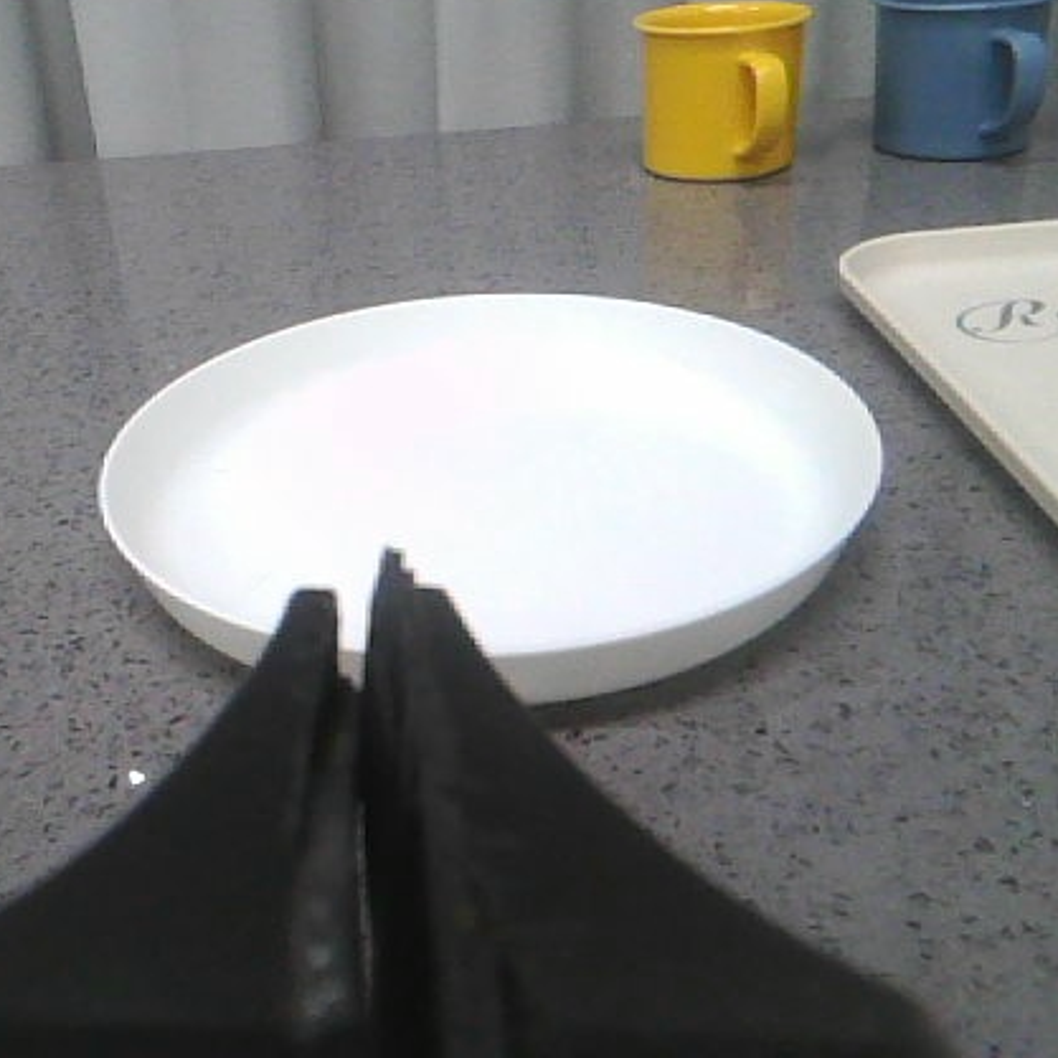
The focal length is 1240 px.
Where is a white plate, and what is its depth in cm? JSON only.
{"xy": [622, 480], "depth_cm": 31.3}
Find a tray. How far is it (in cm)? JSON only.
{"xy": [1041, 323], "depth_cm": 37.2}
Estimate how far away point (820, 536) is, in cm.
26.9
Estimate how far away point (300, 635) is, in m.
0.106
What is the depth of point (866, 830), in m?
0.201
